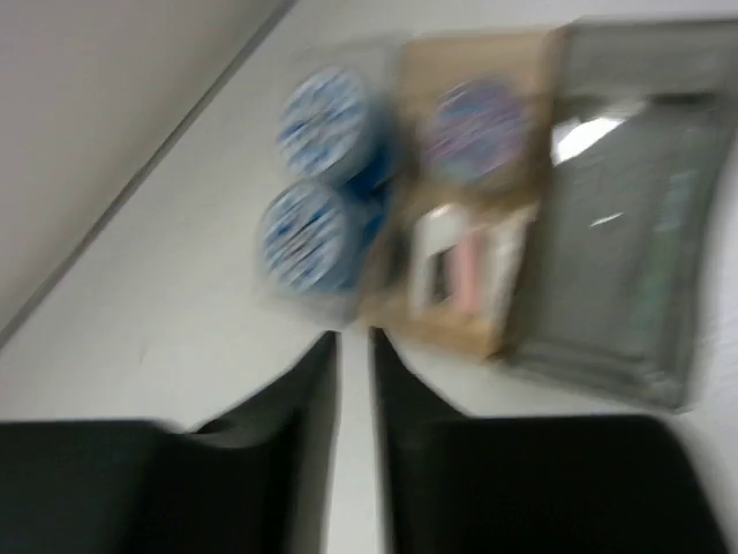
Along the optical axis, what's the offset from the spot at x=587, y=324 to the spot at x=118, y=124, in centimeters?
15.1 centimeters
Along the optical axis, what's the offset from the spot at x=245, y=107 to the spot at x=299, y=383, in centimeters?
-29.1 centimeters
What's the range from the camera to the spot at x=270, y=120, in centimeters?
37.4 centimeters
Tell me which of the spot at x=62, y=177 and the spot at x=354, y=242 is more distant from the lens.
the spot at x=62, y=177
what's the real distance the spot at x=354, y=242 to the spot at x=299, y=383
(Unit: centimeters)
16.0 centimeters
